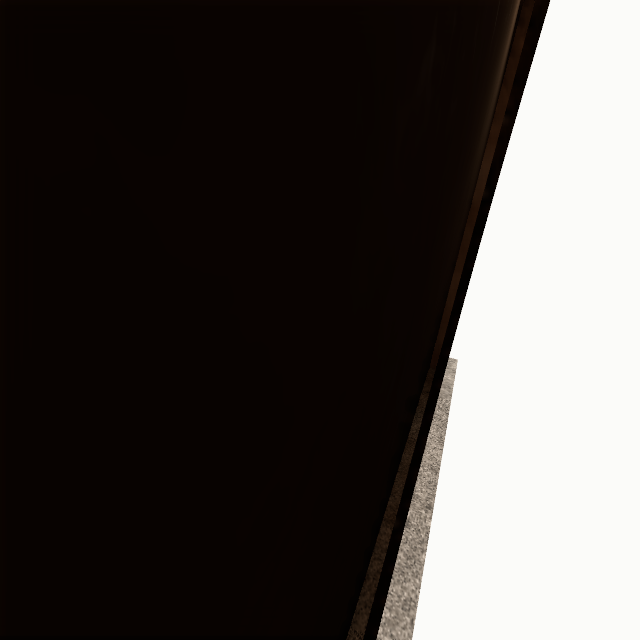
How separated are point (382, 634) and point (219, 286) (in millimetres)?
1480

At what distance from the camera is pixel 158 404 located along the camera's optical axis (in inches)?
2.49

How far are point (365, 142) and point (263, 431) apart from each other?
12.3 centimetres

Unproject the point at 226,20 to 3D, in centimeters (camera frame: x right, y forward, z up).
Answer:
(-1.7, 5.6, 5.5)

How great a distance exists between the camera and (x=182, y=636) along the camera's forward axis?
9.3 centimetres

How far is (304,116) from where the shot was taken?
85mm

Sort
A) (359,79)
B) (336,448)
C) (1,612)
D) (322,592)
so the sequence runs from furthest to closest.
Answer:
(322,592) > (336,448) > (359,79) > (1,612)

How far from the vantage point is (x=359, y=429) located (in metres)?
0.282

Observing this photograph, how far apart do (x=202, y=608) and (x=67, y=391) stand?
99 mm

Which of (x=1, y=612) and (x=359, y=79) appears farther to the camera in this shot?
(x=359, y=79)

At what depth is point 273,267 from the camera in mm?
89

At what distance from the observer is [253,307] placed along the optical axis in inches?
3.35

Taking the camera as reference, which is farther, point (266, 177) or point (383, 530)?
point (383, 530)

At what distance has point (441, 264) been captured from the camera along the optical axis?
0.755 meters

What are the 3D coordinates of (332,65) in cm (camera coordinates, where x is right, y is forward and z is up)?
(0.4, 9.1, 7.6)

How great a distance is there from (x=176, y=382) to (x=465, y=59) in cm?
41.7

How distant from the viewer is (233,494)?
10.1cm

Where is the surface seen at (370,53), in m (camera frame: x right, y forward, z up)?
(0.019, 0.113, 0.098)

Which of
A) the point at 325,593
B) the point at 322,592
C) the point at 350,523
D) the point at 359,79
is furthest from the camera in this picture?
the point at 350,523

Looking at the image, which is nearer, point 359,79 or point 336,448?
point 359,79

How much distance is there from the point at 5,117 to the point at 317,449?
6.87 inches

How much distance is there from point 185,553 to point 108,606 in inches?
0.86

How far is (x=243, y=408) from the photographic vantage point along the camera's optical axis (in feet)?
0.306
